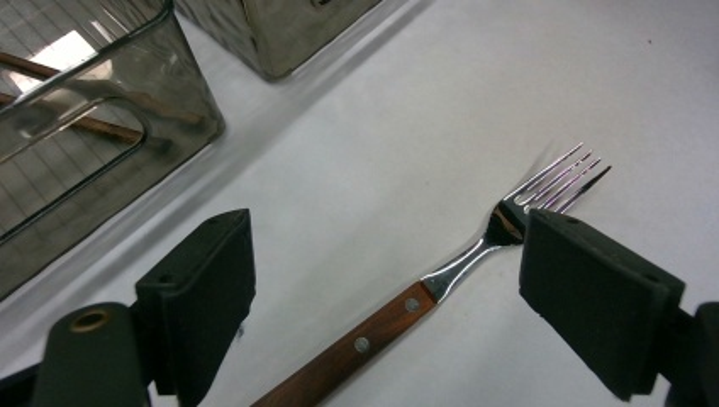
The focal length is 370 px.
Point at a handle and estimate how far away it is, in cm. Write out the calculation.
Location: (321, 377)
Edge pixels: (336, 343), (357, 370)
Apparent size = √((357 - 336)² + (370 - 343)²) = 34 px
True size ≈ 1.4 cm
Distance = focal length · true size / apparent size = 370 · 1.4 / 34 = 15.2 cm
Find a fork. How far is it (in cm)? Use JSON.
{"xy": [553, 190], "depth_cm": 18.9}
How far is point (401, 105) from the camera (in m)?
0.207
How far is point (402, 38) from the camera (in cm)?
22.6
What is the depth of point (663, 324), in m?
0.063
